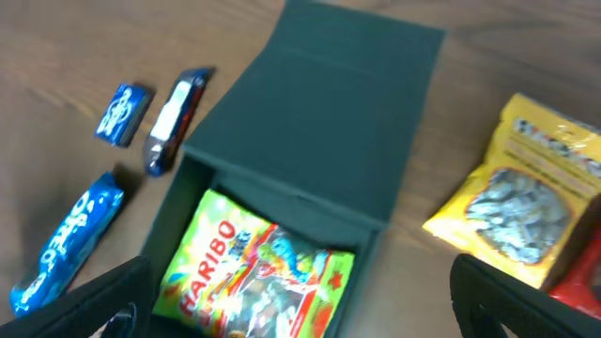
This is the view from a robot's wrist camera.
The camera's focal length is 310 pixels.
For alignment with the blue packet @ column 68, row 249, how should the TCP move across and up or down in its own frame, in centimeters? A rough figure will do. The sideways and vertical offset from the gripper's axis to the blue packet @ column 68, row 249 is 26 centimeters to the left and 15 centimeters down.
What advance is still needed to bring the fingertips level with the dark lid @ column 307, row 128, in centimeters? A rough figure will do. About 22 centimeters.
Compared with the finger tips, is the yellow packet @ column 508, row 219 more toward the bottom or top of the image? The yellow packet @ column 508, row 219 is closer to the top edge than the finger tips.
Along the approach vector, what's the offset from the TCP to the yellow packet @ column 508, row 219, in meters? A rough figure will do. Something like 0.16 meters.
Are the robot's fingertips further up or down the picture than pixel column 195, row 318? The robot's fingertips are further up in the picture.
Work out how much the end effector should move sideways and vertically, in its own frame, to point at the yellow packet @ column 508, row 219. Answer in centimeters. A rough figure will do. You'd move 19 centimeters to the right and 9 centimeters down.
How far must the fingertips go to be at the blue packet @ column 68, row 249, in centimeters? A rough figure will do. Looks like 36 centimeters.
